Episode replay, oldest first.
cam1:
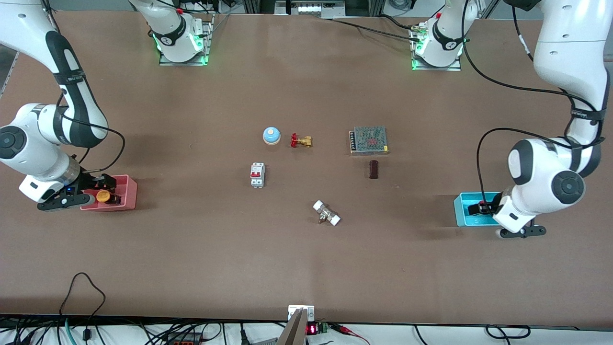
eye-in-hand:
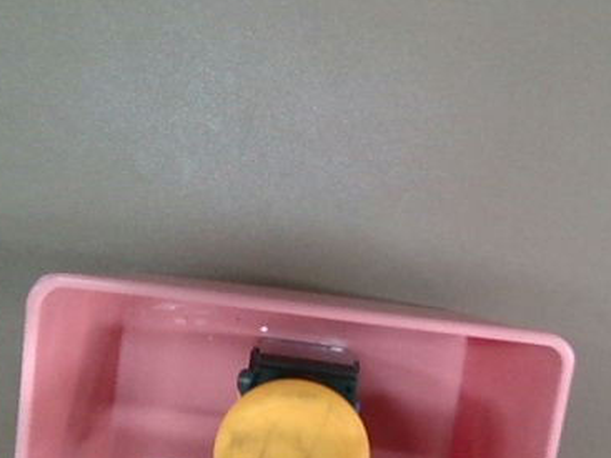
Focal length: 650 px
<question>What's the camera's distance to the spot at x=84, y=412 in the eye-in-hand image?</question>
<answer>approximately 20.3 centimeters</answer>
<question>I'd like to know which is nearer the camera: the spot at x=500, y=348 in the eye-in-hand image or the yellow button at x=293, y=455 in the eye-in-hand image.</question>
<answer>the yellow button at x=293, y=455 in the eye-in-hand image</answer>
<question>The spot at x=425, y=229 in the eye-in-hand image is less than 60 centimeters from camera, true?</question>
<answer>yes</answer>
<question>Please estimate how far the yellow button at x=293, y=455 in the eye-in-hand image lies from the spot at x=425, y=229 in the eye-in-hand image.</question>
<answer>approximately 11.0 centimeters</answer>
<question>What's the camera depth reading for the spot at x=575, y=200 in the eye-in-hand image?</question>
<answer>approximately 24.1 centimeters</answer>
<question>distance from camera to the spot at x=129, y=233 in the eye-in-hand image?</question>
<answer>approximately 23.5 centimeters</answer>
